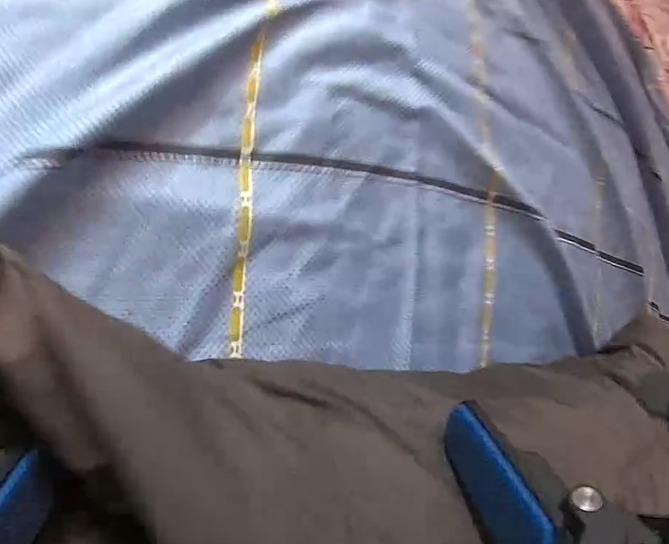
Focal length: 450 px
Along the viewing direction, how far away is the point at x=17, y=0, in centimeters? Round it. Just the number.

13

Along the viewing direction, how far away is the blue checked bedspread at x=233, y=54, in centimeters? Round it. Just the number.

18

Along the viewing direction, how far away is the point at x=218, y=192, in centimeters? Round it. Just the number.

17

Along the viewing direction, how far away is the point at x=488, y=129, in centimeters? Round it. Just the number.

26

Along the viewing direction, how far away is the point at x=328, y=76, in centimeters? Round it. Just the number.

20

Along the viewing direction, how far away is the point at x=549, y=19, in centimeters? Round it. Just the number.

33

